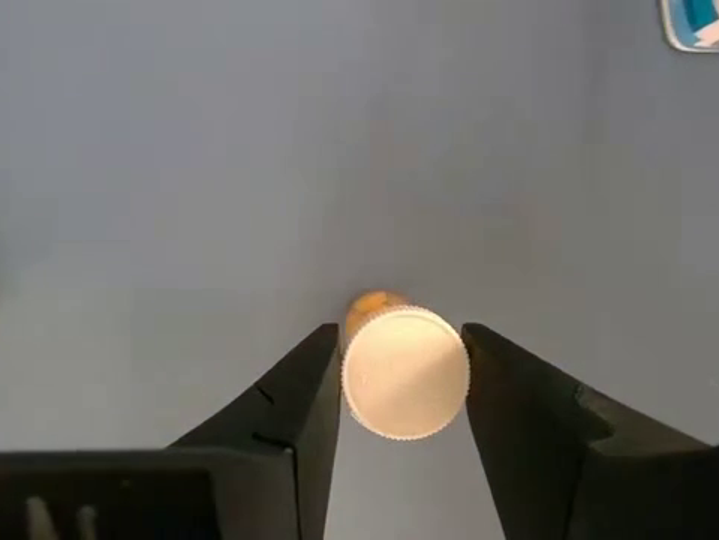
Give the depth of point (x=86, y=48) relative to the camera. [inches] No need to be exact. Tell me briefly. The depth of point (x=86, y=48) is 6 inches.
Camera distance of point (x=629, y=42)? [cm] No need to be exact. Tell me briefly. The depth of point (x=629, y=42) is 16 centimetres.
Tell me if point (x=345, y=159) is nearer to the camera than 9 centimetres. No
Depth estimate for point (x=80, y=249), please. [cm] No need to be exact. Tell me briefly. Point (x=80, y=249) sits 16 centimetres from the camera.
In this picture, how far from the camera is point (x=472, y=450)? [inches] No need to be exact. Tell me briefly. Point (x=472, y=450) has a depth from the camera of 6 inches.
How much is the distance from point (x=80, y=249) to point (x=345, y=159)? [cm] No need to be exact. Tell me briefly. The vector from point (x=80, y=249) to point (x=345, y=159) has a length of 9 centimetres.
